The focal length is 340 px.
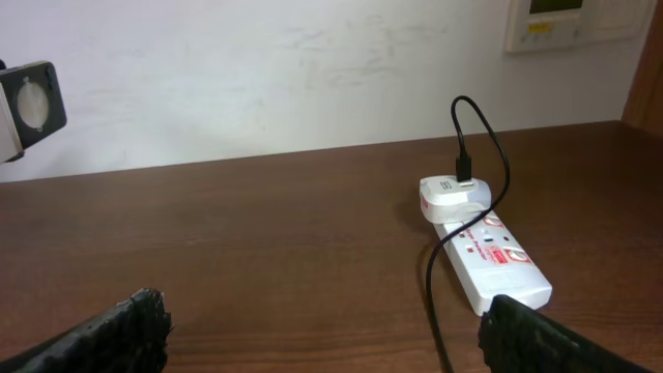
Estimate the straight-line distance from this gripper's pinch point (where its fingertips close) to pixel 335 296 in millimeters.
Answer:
233

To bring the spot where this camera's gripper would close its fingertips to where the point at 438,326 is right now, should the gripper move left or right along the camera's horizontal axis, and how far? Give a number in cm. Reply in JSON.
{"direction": "right", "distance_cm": 9.1}

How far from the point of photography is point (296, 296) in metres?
0.322

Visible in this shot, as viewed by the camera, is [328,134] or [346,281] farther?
[328,134]

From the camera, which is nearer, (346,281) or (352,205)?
(346,281)

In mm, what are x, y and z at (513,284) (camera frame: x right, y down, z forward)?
(153, 82, 277)

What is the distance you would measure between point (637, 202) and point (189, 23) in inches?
25.85

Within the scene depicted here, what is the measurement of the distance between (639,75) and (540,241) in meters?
0.446

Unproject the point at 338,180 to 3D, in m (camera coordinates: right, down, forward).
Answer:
(0.015, -0.008, 0.517)

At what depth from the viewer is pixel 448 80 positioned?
1.878ft

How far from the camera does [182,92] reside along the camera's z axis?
1.864ft

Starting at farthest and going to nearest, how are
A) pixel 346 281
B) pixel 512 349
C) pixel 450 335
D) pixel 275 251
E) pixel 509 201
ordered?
1. pixel 509 201
2. pixel 275 251
3. pixel 346 281
4. pixel 450 335
5. pixel 512 349

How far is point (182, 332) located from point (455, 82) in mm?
539

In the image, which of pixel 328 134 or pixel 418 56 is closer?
pixel 418 56

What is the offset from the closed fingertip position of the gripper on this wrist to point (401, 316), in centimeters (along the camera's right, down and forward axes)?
(6.3, 7.9, 19.7)

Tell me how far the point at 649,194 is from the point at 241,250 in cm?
50.0

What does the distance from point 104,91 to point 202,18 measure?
0.705 ft

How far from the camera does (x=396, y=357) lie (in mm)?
259

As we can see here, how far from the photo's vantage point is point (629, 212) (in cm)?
38.4

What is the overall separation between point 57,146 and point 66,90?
0.113m

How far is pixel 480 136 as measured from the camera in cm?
61.0

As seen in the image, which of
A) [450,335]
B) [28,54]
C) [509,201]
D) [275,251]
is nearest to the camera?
[450,335]

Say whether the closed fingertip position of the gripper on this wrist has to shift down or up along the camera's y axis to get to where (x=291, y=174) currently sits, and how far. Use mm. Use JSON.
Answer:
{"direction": "up", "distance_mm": 53}

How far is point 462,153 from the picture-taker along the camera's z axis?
349 mm

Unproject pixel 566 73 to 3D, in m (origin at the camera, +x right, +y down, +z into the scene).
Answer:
(0.407, -0.193, 0.571)

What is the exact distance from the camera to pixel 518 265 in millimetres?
294

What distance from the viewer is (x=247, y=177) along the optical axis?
21.82 inches
